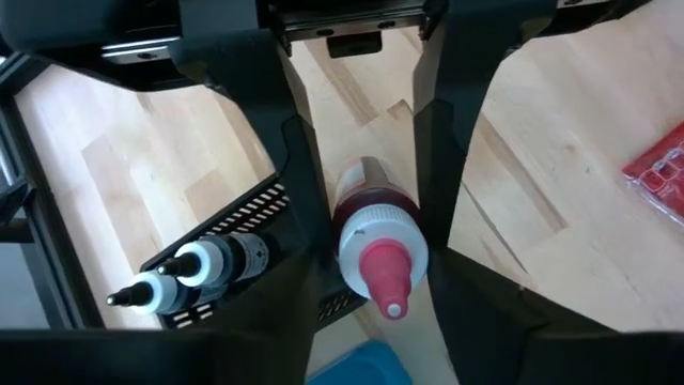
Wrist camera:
<question>How far above or below the gripper's pointing line does the bottle @ 383,245 sit in the in-hand camera?</question>
<answer>1.0 cm up.</answer>
<question>Distance, please: fingertips to the black basket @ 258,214.
[a] 19.7 cm
[b] 9.3 cm
[c] 4.4 cm</question>
<answer>[a] 19.7 cm</answer>
<question>What is the projected distance from the fingertips to the red food packet along the approach direction?
[a] 12.7 cm
[b] 21.9 cm
[c] 37.8 cm</question>
<answer>[a] 12.7 cm</answer>
